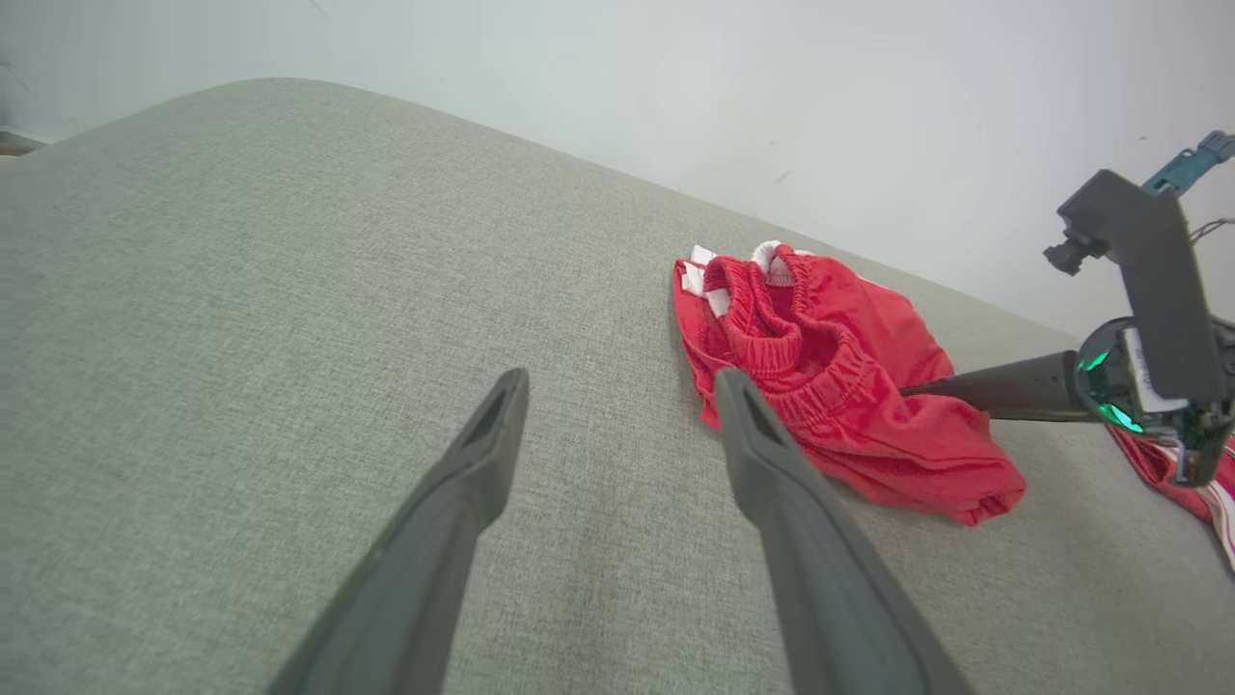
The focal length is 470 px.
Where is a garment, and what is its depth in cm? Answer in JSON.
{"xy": [825, 336], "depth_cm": 20.5}
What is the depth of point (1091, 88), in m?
0.490
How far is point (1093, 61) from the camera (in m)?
0.474
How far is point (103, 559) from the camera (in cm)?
12.1
